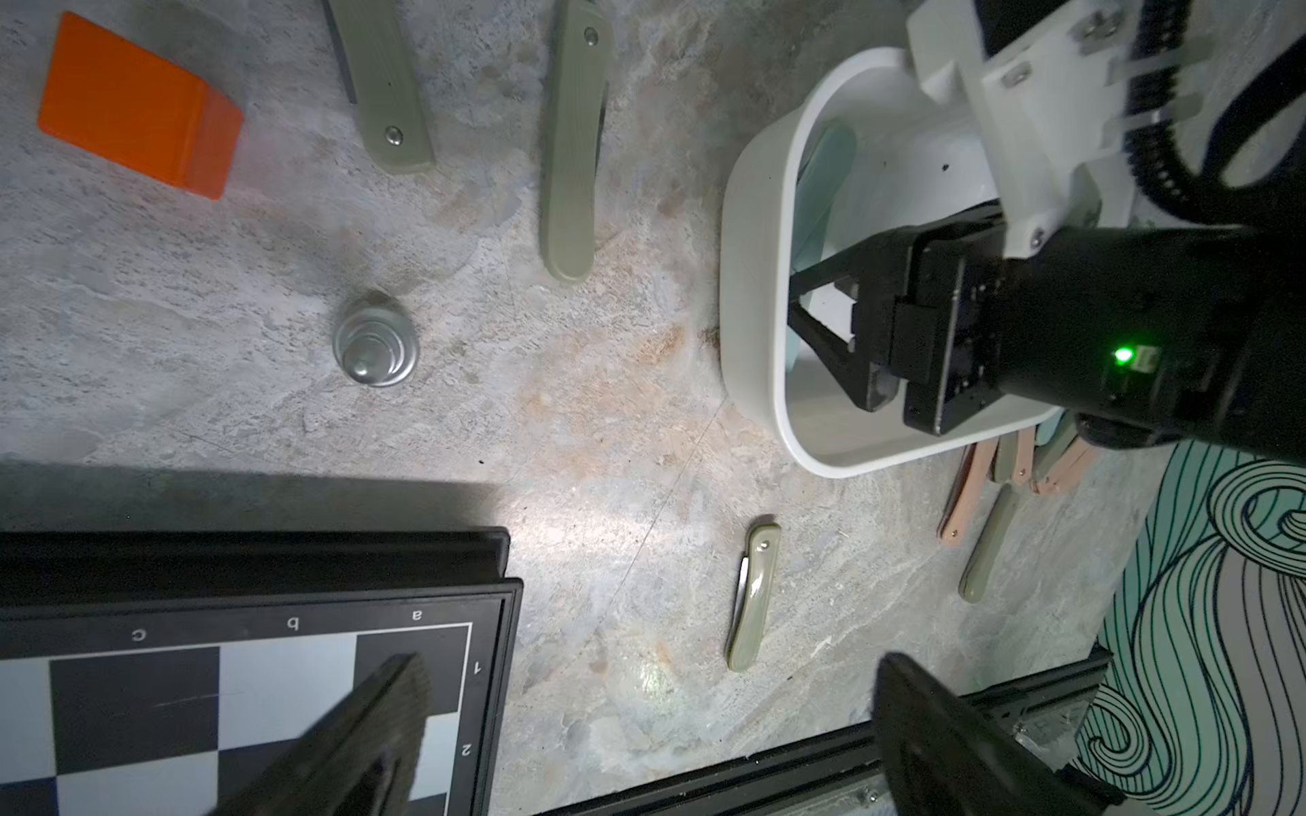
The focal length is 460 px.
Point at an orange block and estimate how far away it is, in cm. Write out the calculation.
Position in the image: (124, 106)
Edges: (117, 163), (161, 58)
Size in the image = √((161 - 117)² + (163 - 58)²) = 114 px
True size ≈ 2.9 cm
Depth = focal length · true size / size in the image = 460 · 2.9 / 114 = 11.7 cm
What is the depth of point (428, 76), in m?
0.169
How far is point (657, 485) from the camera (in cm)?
25.3
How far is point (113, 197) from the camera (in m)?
0.143
